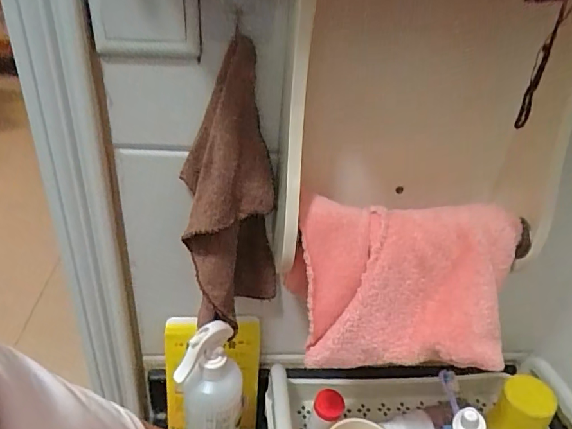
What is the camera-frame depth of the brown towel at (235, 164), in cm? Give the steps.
Edges: (229, 43), (237, 330)
Physical span parallel to the image plane ≈ 26.7 cm
Apparent span = √((237 - 229)² + (330 - 43)²) = 287 px
Focal length ≈ 470 px
Depth = focal length · physical span / apparent span = 470 · 26.7 / 287 = 43.7 cm
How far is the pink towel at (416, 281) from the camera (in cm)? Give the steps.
Edges: (285, 279), (503, 278)
Physical span parallel to the image plane ≈ 19.7 cm
Apparent span = √((503 - 285)² + (279 - 278)²) = 218 px
Depth = focal length · physical span / apparent span = 470 · 19.7 / 218 = 42.5 cm
